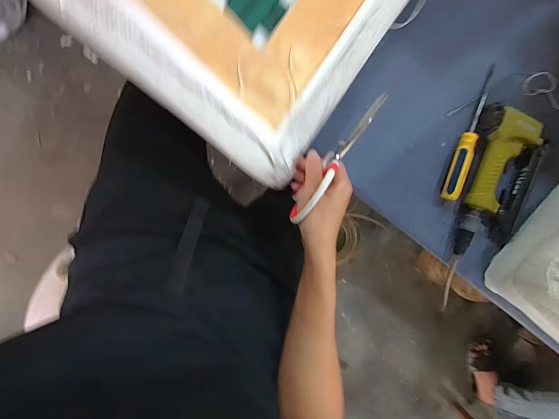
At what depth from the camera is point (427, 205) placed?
53.6 cm

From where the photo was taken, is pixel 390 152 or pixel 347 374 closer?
pixel 390 152

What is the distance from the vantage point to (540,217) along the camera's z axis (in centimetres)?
52.8

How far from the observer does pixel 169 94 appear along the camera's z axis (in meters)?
0.363

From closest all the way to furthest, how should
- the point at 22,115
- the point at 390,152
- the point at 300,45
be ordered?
the point at 300,45 < the point at 390,152 < the point at 22,115

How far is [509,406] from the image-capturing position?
1.200m

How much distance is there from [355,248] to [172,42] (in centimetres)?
112.1

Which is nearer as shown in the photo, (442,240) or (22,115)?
(442,240)

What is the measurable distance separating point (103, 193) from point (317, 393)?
0.402 meters

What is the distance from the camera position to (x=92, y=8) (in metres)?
0.314

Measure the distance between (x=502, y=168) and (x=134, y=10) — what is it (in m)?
0.575

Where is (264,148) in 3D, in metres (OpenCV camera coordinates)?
(-0.020, -0.082, 0.412)

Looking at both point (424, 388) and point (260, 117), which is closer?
point (260, 117)

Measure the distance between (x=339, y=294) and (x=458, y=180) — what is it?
0.918 m

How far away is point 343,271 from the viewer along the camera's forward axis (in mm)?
1373

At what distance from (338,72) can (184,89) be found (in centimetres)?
20.7

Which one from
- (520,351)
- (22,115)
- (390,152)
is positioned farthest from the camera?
(520,351)

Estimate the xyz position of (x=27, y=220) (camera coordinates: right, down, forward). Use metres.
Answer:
(-0.978, 0.041, 1.204)

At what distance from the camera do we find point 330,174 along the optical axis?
15.16 inches

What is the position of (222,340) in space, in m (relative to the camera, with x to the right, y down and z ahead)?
(-0.064, 0.147, 0.347)

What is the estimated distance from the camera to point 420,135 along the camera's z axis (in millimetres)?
529

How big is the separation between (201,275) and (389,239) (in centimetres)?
104.7

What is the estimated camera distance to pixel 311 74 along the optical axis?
0.412 meters
